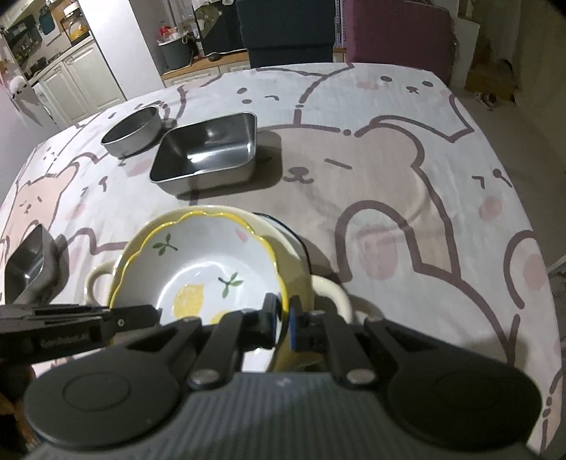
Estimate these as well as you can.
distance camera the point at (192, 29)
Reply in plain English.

In this image, the depth of the point at (192, 29) is roughly 152.6cm.

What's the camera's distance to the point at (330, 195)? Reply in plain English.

Relative to the camera, the point at (330, 195) sits at a depth of 29.1cm.

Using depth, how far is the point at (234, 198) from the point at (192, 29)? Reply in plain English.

The Euclidean distance from the point at (234, 198) to the point at (192, 29) measures 216.3cm.

